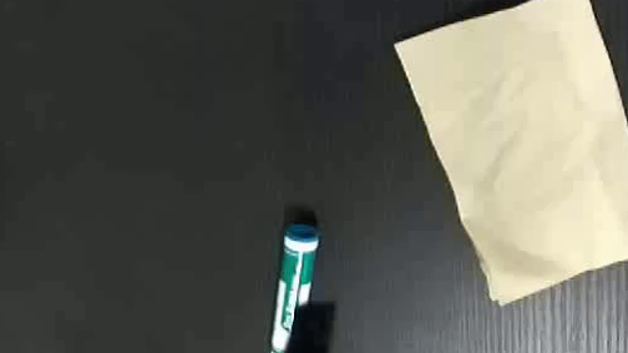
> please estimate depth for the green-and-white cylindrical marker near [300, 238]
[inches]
21.6 in
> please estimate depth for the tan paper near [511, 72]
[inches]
20.1 in
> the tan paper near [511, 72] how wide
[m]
0.106 m
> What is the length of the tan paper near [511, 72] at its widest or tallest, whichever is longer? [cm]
16.4 cm
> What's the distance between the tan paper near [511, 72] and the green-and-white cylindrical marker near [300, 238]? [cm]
15.9 cm
